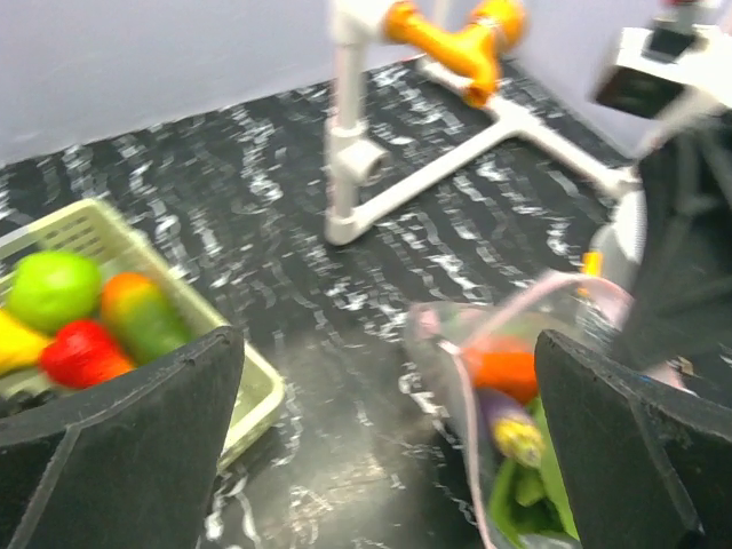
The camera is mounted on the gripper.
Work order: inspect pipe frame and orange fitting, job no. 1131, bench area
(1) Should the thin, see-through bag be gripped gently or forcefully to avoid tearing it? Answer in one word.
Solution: Gently
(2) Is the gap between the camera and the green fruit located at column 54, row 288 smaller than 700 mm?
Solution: Yes
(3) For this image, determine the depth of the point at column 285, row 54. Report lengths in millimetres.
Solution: 740
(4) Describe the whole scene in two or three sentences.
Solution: A black surface with a white marble pattern holds a pale basket of colourful fruit-like items on the left and an open, see-through bag of vegetable-like items on the right. Behind them stands a frame of white pipes with an orange fitting. Dark gripper fingers reach in from the bottom corners, and another dark finger-like part is at the right.
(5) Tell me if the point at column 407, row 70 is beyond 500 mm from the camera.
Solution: Yes
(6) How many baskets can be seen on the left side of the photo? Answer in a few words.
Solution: One basket
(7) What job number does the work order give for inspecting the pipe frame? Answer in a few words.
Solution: Job no. 1131
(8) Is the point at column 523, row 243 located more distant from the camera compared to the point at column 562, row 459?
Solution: Yes
